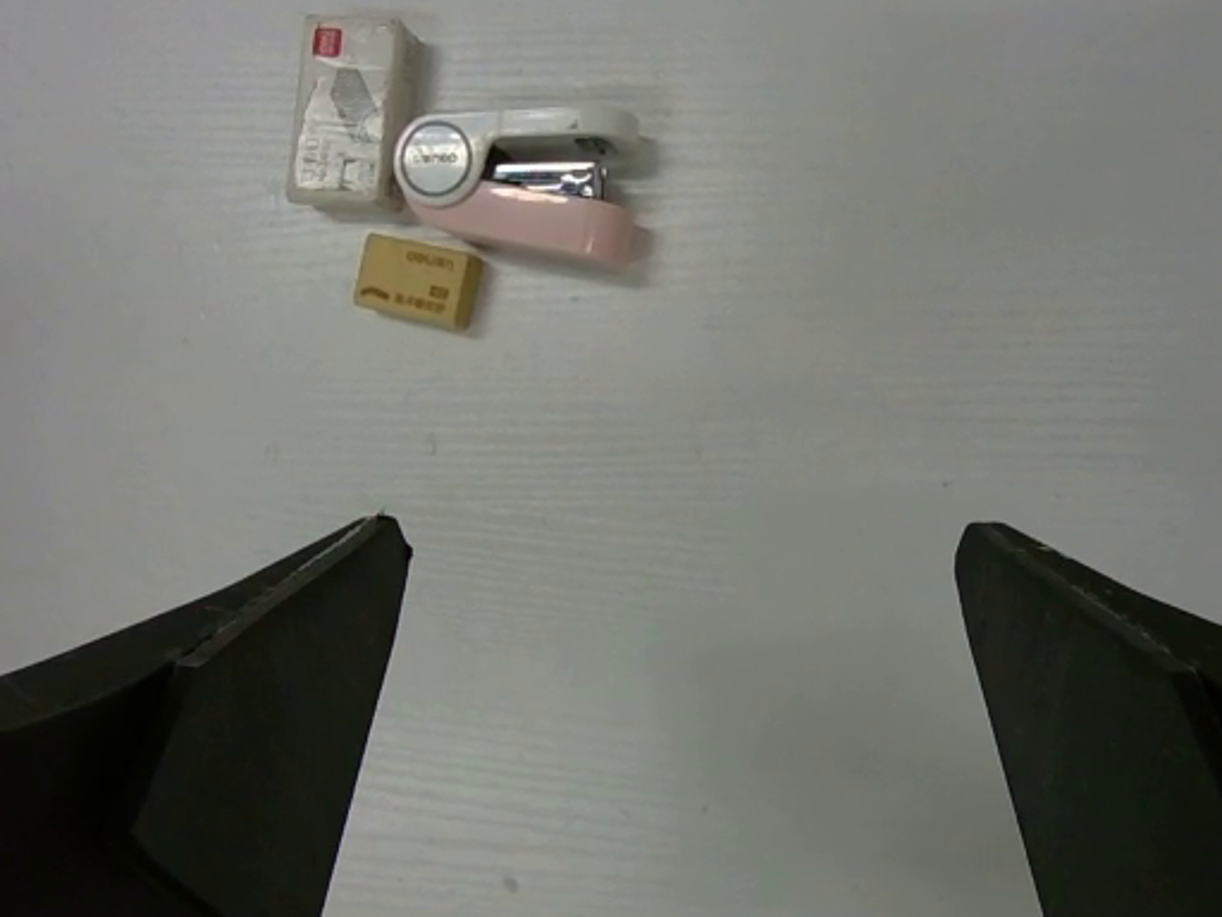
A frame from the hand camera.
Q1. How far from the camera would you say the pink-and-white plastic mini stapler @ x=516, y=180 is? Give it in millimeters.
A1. 256 millimeters

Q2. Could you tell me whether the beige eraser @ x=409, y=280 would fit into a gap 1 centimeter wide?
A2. No

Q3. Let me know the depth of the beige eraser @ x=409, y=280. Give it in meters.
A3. 0.270 meters

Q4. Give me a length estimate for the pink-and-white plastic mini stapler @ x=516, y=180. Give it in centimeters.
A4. 5.8 centimeters

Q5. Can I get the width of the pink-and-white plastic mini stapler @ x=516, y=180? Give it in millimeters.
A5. 37 millimeters

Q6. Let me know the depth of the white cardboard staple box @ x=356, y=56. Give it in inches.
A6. 10.6 inches

